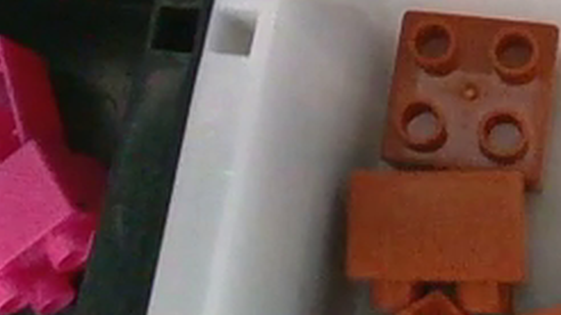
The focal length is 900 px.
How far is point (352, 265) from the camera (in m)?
0.16
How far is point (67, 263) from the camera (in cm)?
18.5
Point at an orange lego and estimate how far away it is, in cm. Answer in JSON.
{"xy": [473, 85], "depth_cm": 17.5}
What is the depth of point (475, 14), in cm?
17.8
